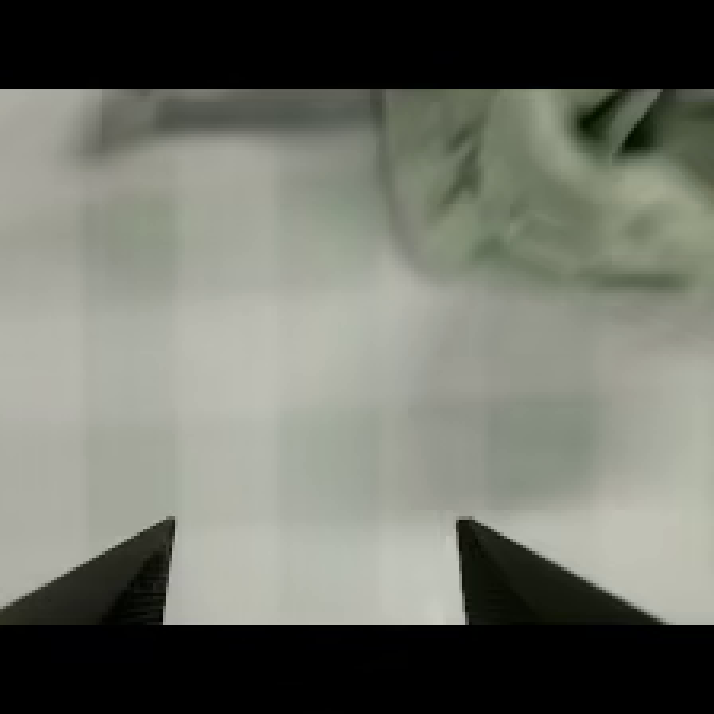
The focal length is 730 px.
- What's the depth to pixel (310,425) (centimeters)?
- about 29 centimeters
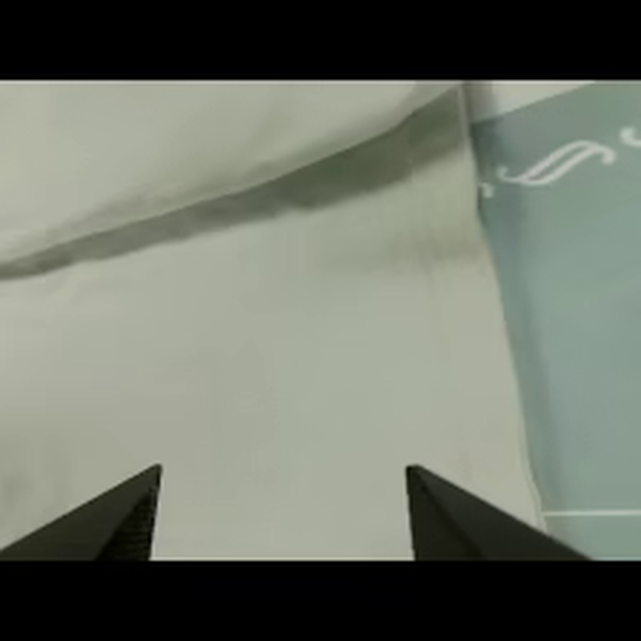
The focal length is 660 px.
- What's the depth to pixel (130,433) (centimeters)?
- about 35 centimeters
